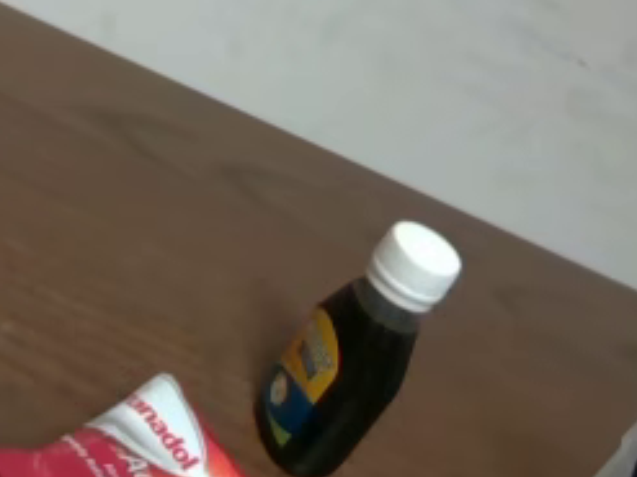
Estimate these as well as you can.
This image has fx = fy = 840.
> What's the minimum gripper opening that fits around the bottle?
It measures about 1.6 inches.
